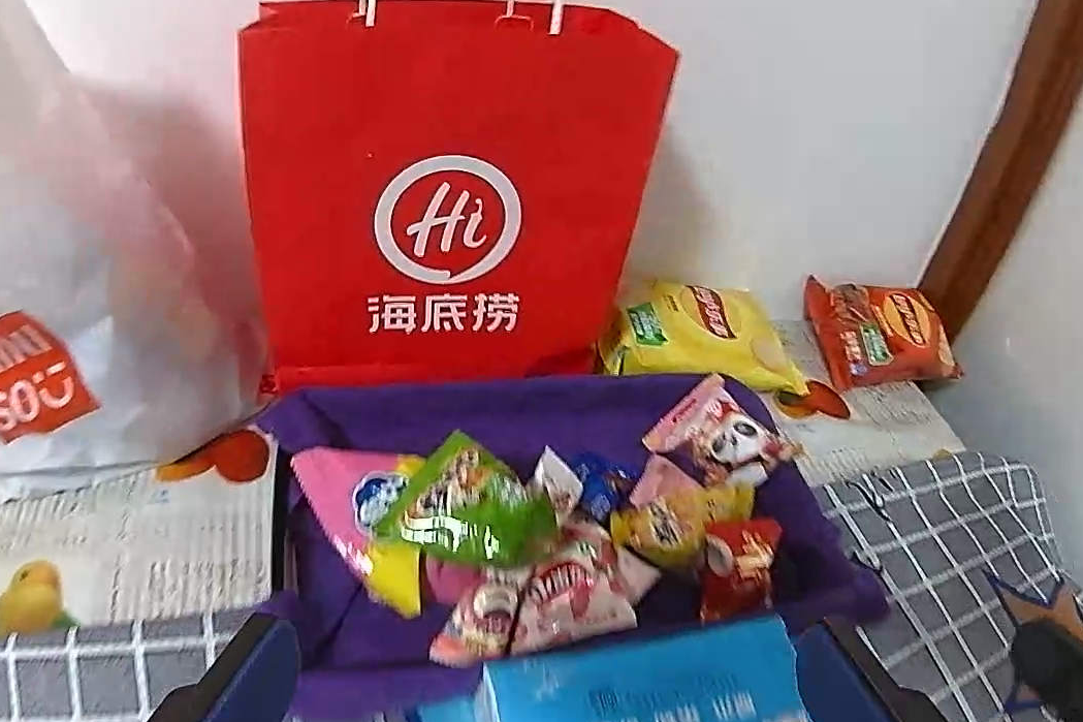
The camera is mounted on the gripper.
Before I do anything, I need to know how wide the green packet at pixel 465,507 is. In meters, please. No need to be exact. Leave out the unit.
0.07
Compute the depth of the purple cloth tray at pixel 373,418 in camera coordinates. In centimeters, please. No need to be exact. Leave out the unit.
42
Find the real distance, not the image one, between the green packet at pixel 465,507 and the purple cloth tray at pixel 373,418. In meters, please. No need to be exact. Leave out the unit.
0.16
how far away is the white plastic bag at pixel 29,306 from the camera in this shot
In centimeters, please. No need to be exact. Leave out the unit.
24
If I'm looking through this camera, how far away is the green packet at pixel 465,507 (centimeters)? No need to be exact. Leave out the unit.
29
